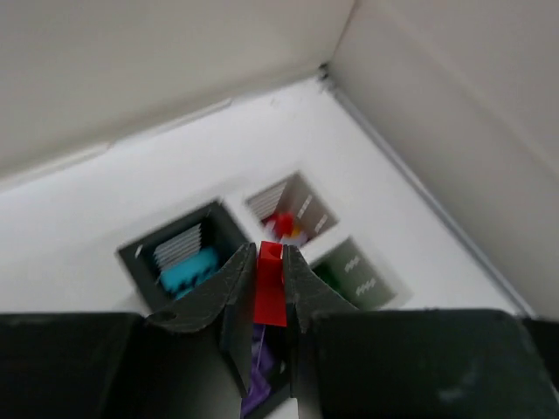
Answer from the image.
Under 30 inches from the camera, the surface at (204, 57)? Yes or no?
yes

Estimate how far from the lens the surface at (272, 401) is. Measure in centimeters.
27.2 centimeters

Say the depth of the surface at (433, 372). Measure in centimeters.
3.0 centimeters

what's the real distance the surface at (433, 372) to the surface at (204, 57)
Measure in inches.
21.0 inches

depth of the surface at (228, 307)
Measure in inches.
3.2 inches

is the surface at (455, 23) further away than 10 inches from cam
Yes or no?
yes

